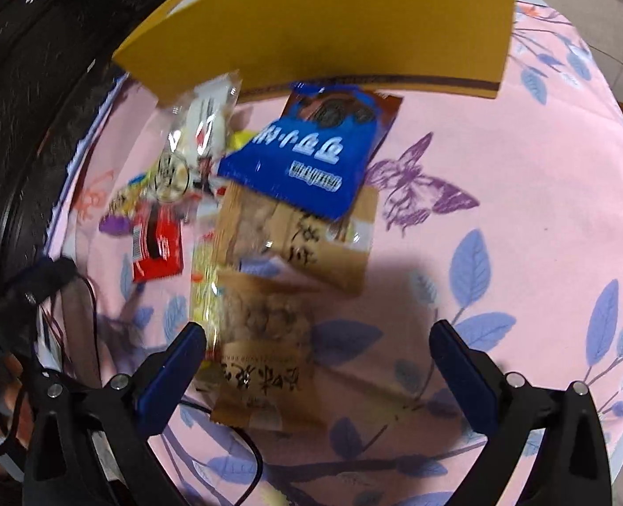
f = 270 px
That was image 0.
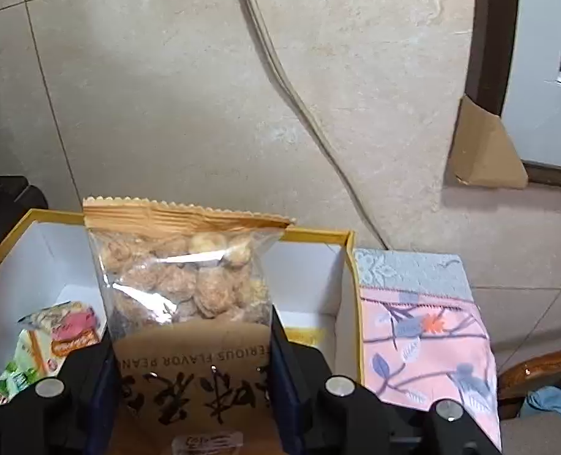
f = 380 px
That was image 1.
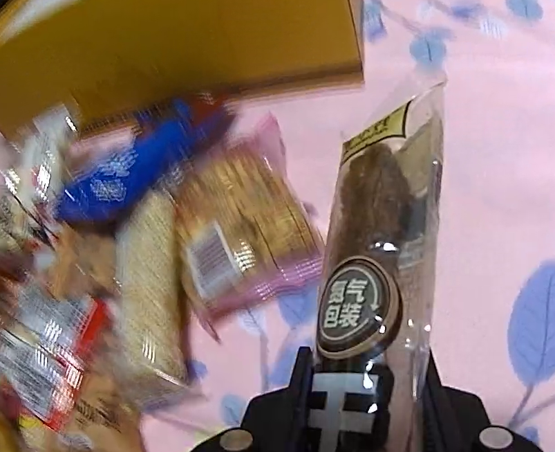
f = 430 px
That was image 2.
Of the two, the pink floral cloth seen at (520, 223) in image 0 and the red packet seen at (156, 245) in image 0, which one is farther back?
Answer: The red packet
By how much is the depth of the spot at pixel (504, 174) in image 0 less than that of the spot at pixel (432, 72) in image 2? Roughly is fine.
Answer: 11 cm
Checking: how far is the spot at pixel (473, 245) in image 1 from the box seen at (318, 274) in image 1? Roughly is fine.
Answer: Roughly 27 cm
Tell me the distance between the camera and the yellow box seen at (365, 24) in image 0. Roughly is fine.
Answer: Roughly 12 cm
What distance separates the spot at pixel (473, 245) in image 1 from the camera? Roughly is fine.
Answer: Roughly 48 cm
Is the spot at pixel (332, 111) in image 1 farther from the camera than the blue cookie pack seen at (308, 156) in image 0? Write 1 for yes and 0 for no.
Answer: 1
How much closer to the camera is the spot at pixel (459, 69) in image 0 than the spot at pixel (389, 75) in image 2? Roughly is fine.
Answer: 12 cm
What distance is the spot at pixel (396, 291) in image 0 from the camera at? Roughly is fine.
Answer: Roughly 15 cm
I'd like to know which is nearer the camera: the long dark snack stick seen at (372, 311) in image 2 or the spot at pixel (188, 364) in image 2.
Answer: The long dark snack stick seen at (372, 311) in image 2
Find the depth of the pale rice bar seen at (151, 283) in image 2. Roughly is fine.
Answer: Roughly 19 cm
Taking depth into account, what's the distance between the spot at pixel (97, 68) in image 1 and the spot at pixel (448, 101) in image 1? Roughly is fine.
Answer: Roughly 38 cm
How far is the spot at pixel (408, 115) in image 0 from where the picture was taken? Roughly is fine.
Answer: Roughly 17 cm
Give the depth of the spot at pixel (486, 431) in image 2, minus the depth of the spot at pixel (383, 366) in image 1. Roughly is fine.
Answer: -28 cm
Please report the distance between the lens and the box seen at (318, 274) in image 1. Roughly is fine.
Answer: Roughly 35 cm
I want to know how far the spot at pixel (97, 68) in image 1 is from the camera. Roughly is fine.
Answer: Roughly 35 cm
